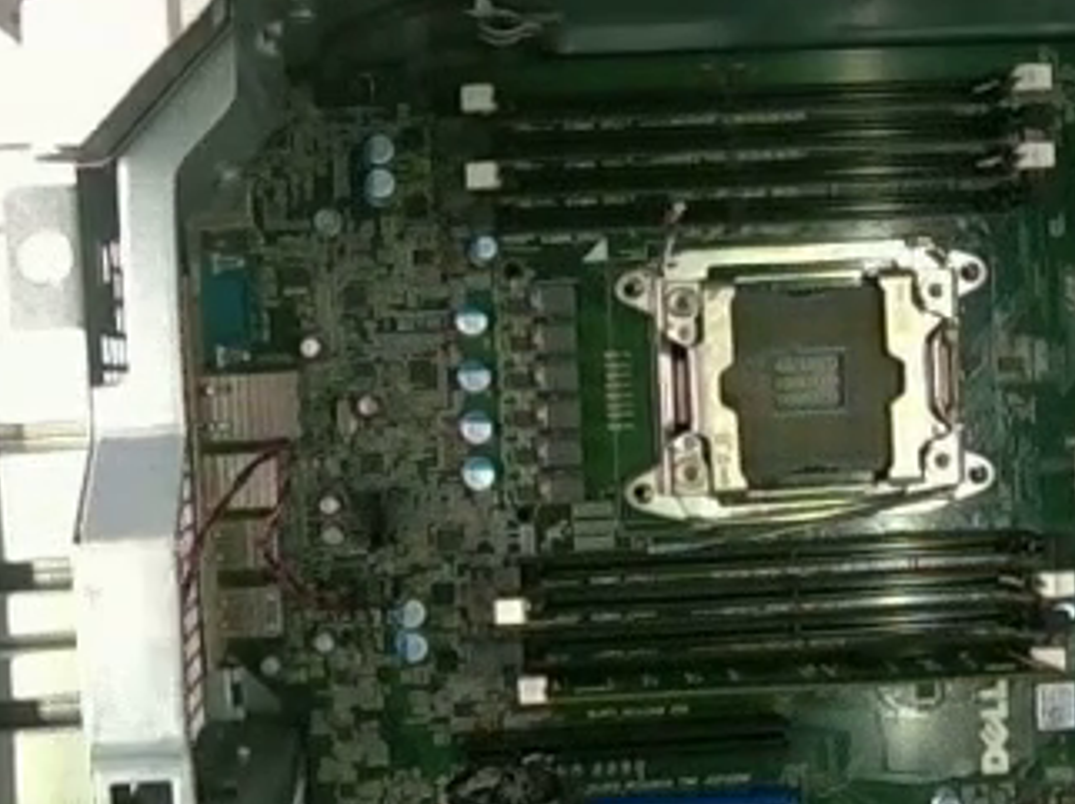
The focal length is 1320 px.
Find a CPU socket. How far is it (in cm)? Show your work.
Pixel: (802, 358)
Opposite edges: (657, 388), (957, 374)
Span in the image = √((957 - 657)² + (388 - 374)²) = 300 px
True span ≈ 8.3 cm
Distance from the camera = focal length × true span / span in the image = 1320 × 8.3 / 300 = 36.5 cm
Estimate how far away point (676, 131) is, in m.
0.356
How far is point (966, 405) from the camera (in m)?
0.364
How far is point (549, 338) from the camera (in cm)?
35.5
